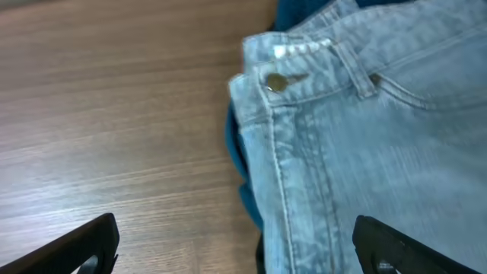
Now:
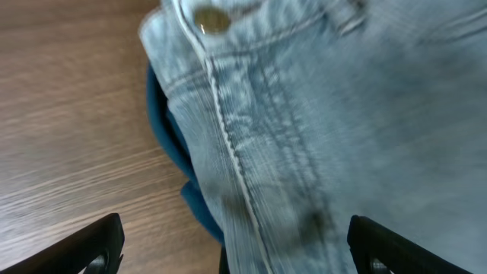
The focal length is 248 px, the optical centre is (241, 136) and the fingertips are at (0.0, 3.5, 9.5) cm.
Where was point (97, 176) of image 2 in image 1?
[185, 170]
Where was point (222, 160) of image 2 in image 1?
[270, 169]
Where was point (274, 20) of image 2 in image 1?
[316, 86]
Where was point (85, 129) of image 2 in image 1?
[182, 138]
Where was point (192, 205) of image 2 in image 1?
[245, 200]
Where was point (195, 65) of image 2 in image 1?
[262, 108]
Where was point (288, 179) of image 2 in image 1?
[311, 187]
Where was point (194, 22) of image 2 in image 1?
[265, 83]
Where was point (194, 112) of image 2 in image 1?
[256, 137]
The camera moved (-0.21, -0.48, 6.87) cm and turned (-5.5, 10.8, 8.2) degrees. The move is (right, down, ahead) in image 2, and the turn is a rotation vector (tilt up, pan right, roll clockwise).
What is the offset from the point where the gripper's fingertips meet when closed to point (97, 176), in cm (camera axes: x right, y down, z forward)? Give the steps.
Same point in image 1: (185, 170)
Lens distortion: small
Without the rotation = (185, 170) rotated by (5.5, -10.8, -8.2) degrees = (138, 159)
Parallax in x = 138 - 97 = 41 px
Pixels from centre = 138 - 241 = -103 px
Depth = (focal length * move right - pixels from centre * move ahead) / parallax = (248 * (-0.21) - (-103) * 6.87) / 41 = (-52.08 - (-707.61)) / 41 = 655.53 / 41 = 16.0 cm
Right of the camera ~ -9.4 cm
Down from the camera ~ 2.7 cm
From the fingertips = (right, down, depth) - fingertips = (-9.4, 2.7, 16.0) - (0.0, 3.5, 9.5) = (-9.4, -0.8, 6.5) cm
Between the fingers? no
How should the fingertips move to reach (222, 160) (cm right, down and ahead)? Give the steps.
Same point in image 1: (270, 169)
Lens distortion: small
Without the rotation = (270, 169) rotated by (5.5, -10.8, -8.2) degrees = (226, 144)
Parallax in y = 144 - 160 = -16 px
Pixels from centre = 144 - 136 = 8 px
Depth = (focal length * move down - pixels from centre * move ahead) / parallax = (248 * (-0.48) - 8 * 6.87) / (-16) = (-119.04 - 54.96) / (-16) = -174 / (-16) = 10.9 cm
Right of the camera = (x - centre x) * depth / focal length = (222 - 241) * 10.9 / 248 = -0.8 cm
Down from the camera = (y - centre y) * depth / focal length = (160 - 136) * 10.9 / 248 = 1.1 cm
From the fingertips = (right, down, depth) - fingertips = (-0.8, 1.1, 10.9) - (0.0, 3.5, 9.5) = (-0.8, -2.4, 1.4) cm
Between the fingers? no
